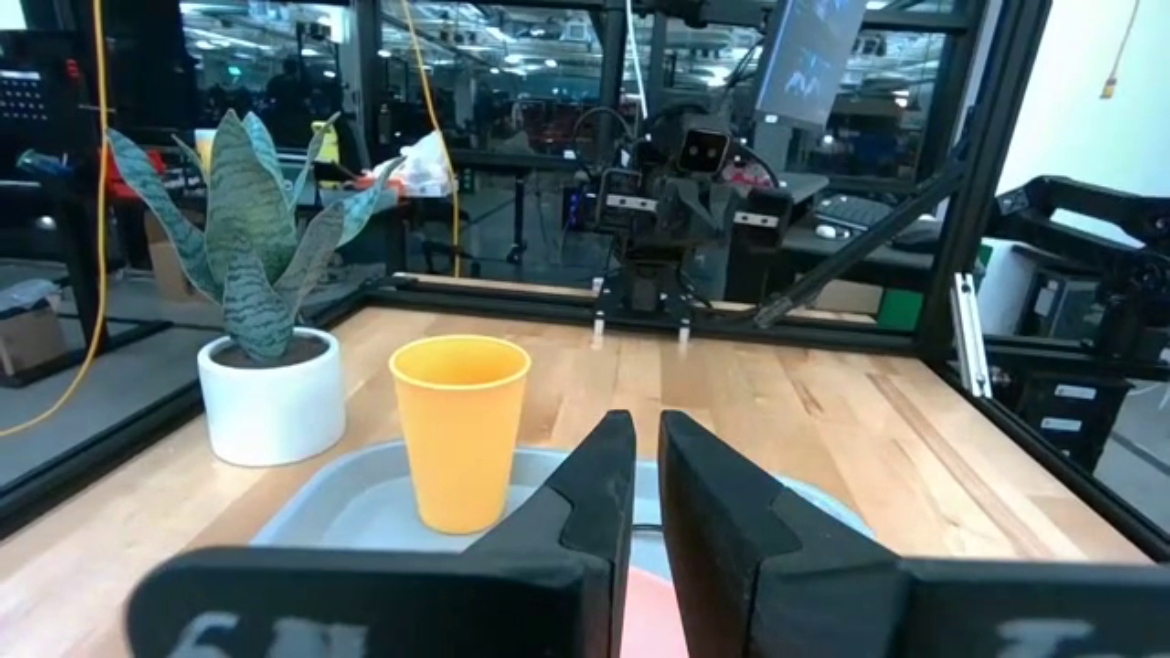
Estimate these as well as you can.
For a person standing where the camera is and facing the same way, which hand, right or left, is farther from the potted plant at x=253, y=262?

right

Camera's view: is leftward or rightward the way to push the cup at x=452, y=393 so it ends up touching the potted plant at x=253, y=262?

leftward

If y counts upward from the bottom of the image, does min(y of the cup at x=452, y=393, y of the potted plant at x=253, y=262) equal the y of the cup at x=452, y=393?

yes

